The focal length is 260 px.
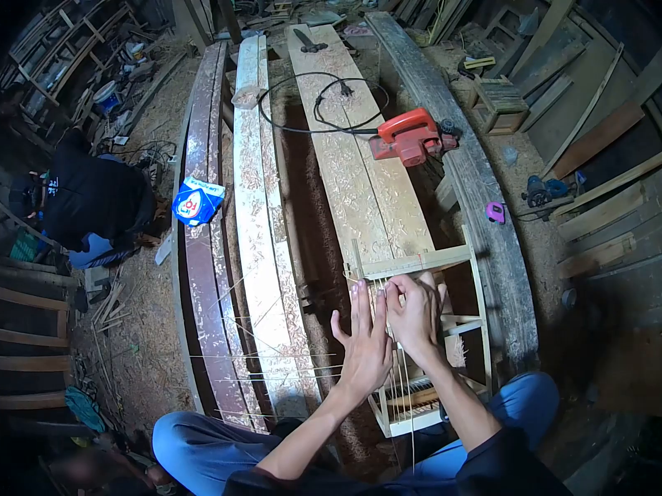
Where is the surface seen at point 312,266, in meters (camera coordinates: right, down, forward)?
(-0.074, 0.071, 0.989)

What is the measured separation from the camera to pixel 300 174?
111.5 centimetres

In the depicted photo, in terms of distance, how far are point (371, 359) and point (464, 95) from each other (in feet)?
5.77

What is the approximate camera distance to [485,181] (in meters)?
0.66

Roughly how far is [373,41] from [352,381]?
1.45 meters

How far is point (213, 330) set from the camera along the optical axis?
59.7 centimetres

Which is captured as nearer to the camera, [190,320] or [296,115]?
[190,320]

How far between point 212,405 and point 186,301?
31.0 centimetres

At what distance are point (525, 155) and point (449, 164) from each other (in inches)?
40.38

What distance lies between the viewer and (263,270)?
24.96 inches

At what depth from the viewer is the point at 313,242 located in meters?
1.03

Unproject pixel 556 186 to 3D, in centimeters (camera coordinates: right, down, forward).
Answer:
(134.7, -38.4, 104.4)

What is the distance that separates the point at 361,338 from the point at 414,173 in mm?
1084

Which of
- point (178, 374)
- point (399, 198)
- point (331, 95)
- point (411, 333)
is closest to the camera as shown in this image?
point (411, 333)

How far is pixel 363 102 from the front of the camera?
2.493 feet

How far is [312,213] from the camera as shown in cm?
106.4

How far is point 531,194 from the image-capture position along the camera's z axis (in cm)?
110.0

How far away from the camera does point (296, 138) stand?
116.3 centimetres

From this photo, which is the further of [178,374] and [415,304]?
[178,374]

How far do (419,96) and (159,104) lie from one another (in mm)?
2270

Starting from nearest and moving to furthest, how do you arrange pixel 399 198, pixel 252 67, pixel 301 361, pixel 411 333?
pixel 411 333 < pixel 301 361 < pixel 399 198 < pixel 252 67

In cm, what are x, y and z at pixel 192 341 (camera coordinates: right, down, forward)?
(-40.4, 26.8, 62.0)

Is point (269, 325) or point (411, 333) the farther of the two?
point (269, 325)
